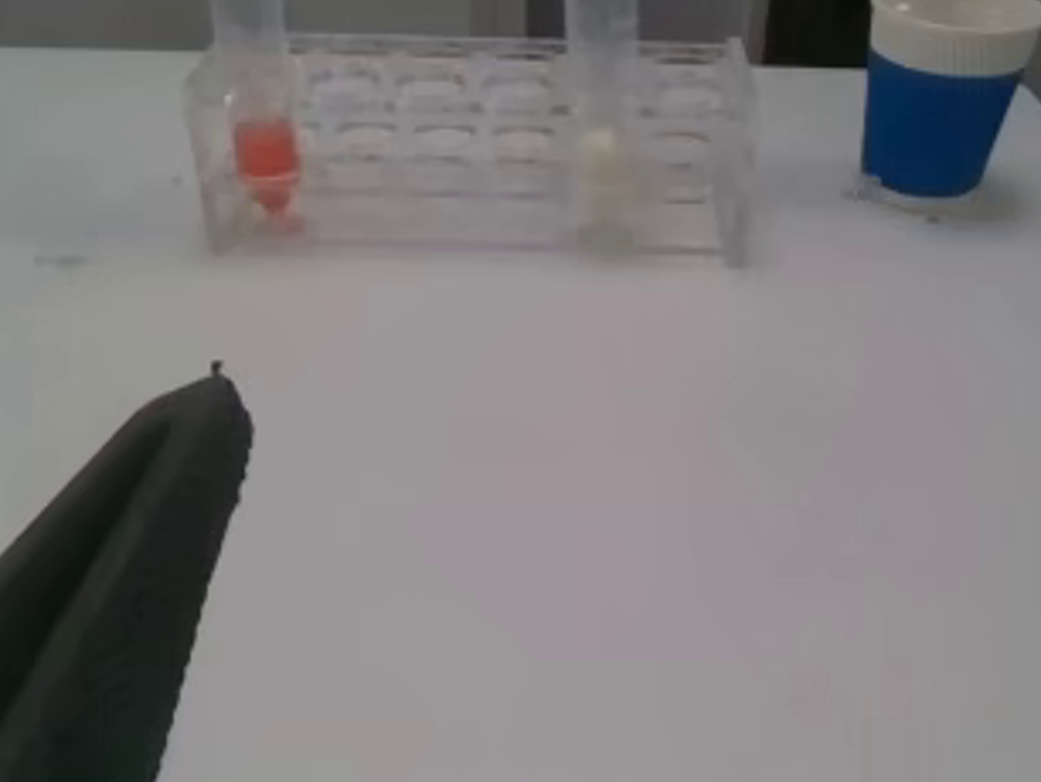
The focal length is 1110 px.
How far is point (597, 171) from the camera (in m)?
0.476
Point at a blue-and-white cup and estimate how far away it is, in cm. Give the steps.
Pixel: (961, 25)
Edge pixels: (869, 85), (1012, 95)
Span in pixels = √((1012 − 869)² + (95 − 85)²) = 143 px
Real span ≈ 6.3 cm
Depth = focal length × real span / span in pixels = 1110 × 6.3 / 143 = 48.9 cm
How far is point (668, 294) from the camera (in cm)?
46.9
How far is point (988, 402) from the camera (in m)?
0.416
